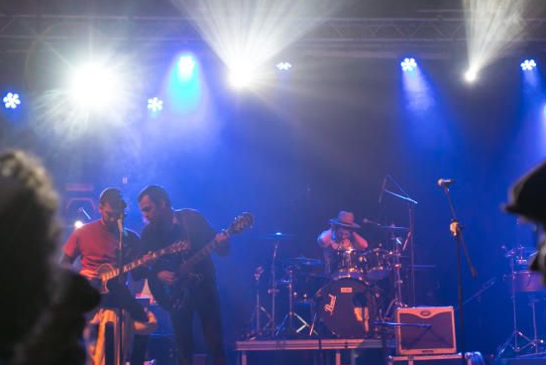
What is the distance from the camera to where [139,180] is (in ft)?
42.9

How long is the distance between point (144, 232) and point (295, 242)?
206 inches

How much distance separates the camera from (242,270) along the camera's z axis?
43.1 ft

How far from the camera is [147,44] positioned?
11520 millimetres

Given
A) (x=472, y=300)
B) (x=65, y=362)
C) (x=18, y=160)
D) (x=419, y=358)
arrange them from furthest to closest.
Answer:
(x=472, y=300)
(x=419, y=358)
(x=65, y=362)
(x=18, y=160)

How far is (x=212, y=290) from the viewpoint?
8.48 metres

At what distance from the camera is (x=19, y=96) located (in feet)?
40.5

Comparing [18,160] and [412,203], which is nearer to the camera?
[18,160]

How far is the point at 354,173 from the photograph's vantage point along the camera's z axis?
13813mm

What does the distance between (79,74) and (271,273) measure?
4.51 m

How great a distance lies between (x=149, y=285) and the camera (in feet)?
27.6

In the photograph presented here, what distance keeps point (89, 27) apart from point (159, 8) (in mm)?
1049

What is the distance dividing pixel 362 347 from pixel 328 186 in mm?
3776

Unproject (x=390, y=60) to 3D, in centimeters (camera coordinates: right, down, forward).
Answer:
(212, -219, 1308)

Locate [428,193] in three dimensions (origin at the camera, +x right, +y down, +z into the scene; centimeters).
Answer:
(291, 22, 1349)

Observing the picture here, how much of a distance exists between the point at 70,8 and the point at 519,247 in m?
7.92

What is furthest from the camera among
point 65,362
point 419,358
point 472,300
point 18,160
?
point 472,300

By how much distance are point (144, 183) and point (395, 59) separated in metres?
4.97

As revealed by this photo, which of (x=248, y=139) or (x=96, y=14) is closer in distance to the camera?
(x=96, y=14)

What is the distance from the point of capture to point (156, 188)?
340 inches

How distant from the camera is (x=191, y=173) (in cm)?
1347

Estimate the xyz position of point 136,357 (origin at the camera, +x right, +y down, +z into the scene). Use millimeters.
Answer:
(-1498, 1921, 7980)

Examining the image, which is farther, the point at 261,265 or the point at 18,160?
the point at 261,265
